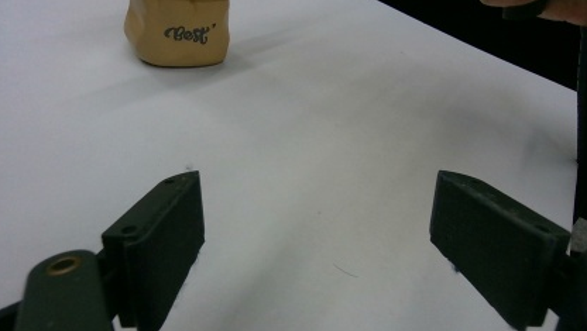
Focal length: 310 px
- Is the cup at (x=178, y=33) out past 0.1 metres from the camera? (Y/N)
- Y
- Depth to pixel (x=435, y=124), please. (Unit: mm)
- 295 millimetres
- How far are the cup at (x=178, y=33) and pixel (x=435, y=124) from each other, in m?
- 0.241 metres
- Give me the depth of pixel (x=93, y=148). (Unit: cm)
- 18.4 centimetres
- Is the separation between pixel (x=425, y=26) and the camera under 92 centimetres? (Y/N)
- Y
